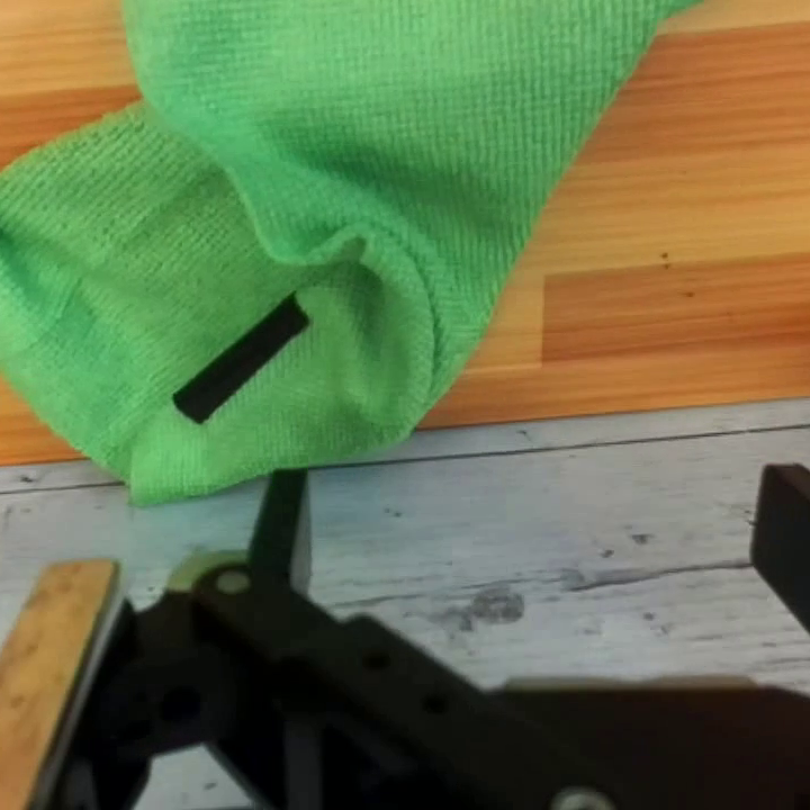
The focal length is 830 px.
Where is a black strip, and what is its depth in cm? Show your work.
Pixel: (240, 357)
Opposite edges: (183, 413), (301, 310)
Apparent span = √((301 − 183)² + (413 − 310)²) = 157 px
True span ≈ 4.3 cm
Depth = focal length × true span / apparent span = 830 × 4.3 / 157 = 22.7 cm
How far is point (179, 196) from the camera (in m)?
0.21
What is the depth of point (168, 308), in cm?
22.6
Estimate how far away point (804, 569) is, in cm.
14.4
